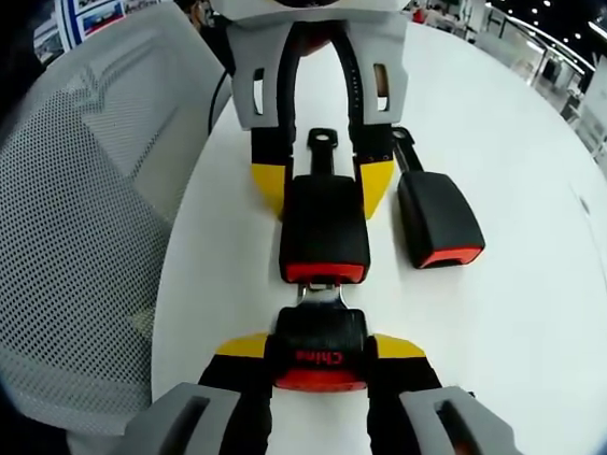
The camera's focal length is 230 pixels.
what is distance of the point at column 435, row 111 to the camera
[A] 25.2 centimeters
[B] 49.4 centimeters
[A] 25.2 centimeters
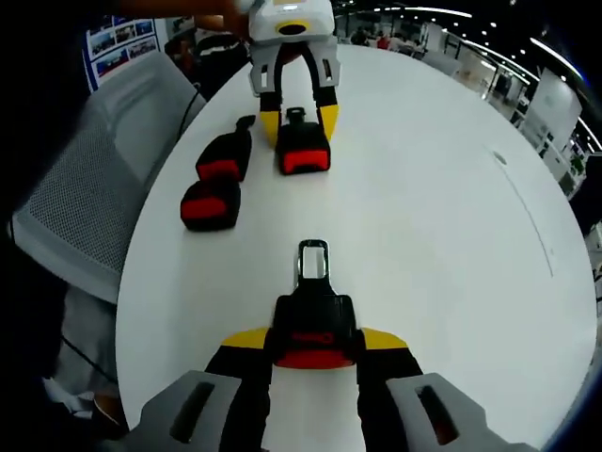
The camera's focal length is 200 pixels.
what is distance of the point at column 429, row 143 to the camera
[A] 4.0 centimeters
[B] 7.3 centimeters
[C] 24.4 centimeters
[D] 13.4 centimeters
[C] 24.4 centimeters
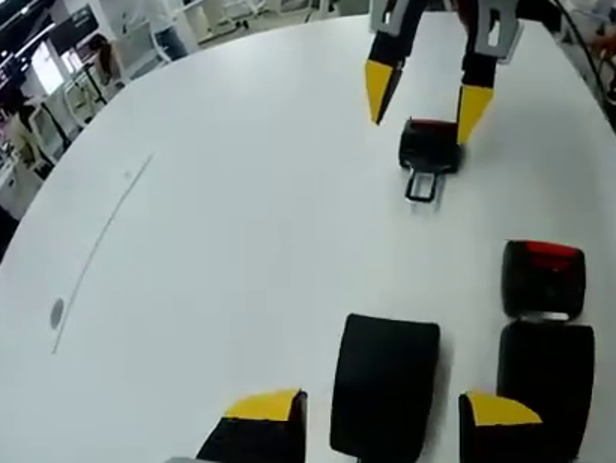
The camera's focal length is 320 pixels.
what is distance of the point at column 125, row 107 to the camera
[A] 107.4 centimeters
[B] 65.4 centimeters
[B] 65.4 centimeters
